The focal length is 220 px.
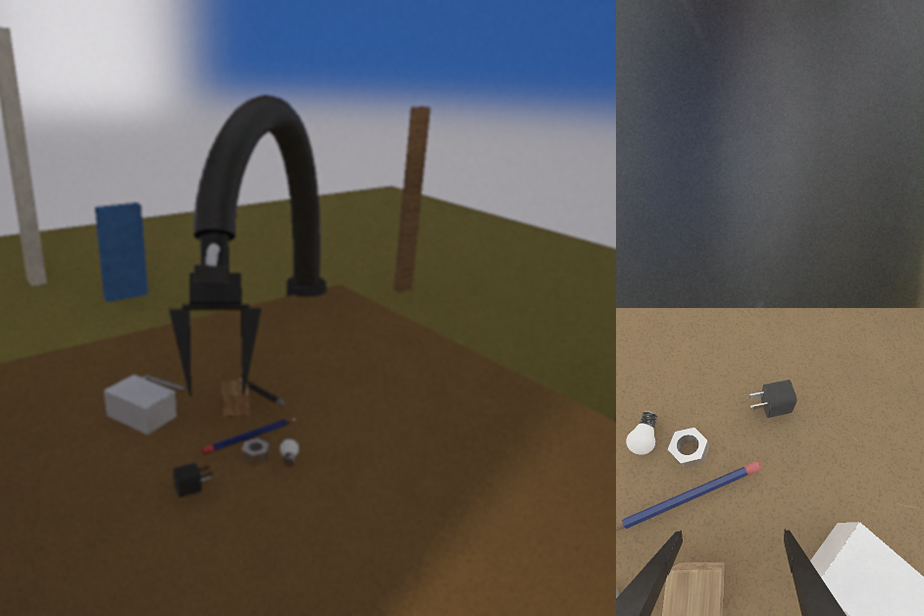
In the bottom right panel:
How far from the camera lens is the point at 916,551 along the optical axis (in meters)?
0.222

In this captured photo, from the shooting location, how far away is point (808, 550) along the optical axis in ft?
0.686

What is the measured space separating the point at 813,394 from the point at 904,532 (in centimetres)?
16.7

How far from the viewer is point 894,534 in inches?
8.81

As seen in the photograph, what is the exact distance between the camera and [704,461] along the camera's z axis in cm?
21.9

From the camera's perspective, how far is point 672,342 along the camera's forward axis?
0.828ft

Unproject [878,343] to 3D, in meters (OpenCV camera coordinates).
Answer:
(0.139, -0.153, 0.290)

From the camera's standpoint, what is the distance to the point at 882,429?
0.255 m

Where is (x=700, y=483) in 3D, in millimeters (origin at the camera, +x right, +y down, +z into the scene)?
(-67, 21, 212)

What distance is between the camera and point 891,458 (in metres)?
0.246

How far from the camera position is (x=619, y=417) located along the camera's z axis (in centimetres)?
22.0

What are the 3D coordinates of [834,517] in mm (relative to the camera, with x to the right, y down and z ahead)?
(61, 52, 221)

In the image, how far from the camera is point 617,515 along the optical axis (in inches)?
7.68
